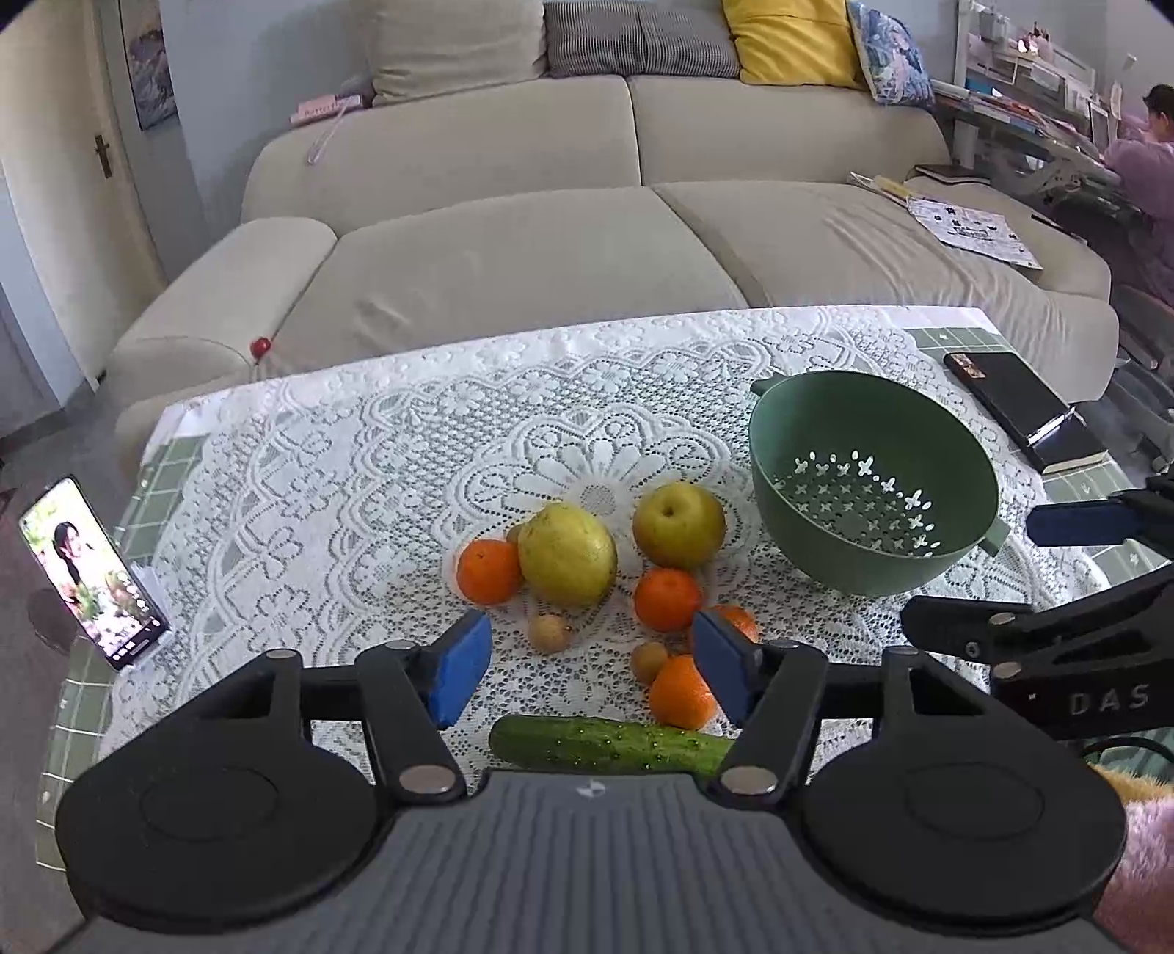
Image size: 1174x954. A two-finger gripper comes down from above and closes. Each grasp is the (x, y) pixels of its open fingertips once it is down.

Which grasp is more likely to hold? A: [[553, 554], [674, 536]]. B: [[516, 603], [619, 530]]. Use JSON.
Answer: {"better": "B", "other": "finger_hits_object"}

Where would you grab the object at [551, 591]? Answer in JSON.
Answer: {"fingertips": [[506, 573], [630, 555]]}

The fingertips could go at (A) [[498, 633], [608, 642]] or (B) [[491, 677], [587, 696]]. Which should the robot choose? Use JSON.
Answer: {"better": "A", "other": "misses"}

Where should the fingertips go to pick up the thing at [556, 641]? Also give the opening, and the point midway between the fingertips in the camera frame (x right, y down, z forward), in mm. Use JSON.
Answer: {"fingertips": [[508, 644], [596, 639]], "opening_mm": 58, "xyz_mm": [-25, 98, 348]}

